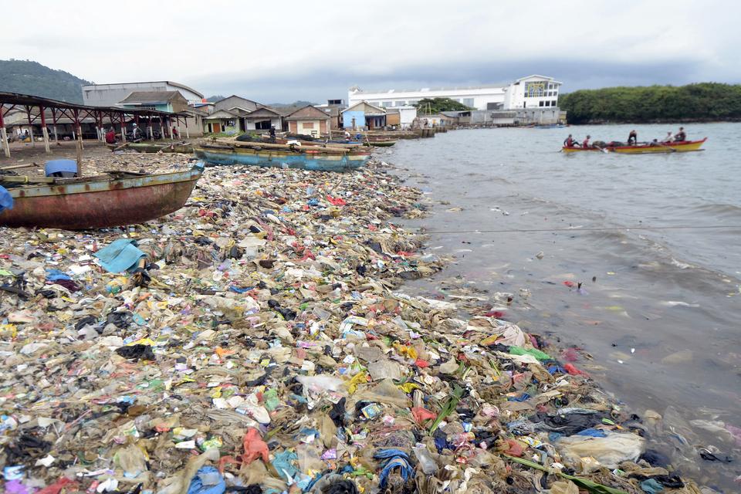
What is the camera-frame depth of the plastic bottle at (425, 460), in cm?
330.9
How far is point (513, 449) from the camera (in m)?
3.604
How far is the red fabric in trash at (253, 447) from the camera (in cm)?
314.3
